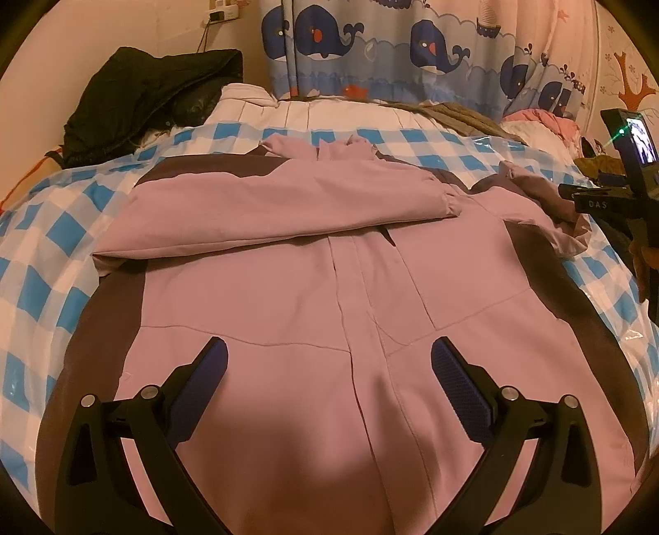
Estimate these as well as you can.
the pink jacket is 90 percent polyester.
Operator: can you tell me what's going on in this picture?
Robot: a pink jacket with dark brown side panels is laid out on a blue and white checkered sheet with one sleeve folded across it, while black gripper jaws reach in from the bottom and another device is held at the right.
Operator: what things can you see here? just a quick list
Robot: jackets, checkered sheet, whale curtain, gripper jaws, handheld device
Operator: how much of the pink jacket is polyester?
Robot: 90 percent
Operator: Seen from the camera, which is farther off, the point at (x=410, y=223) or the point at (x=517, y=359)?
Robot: The point at (x=410, y=223)
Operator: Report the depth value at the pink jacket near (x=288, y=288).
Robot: 20.5 cm
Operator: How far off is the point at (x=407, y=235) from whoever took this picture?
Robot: 25.3 cm
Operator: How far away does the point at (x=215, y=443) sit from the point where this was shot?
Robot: 11.6 cm
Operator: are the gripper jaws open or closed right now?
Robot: they're open
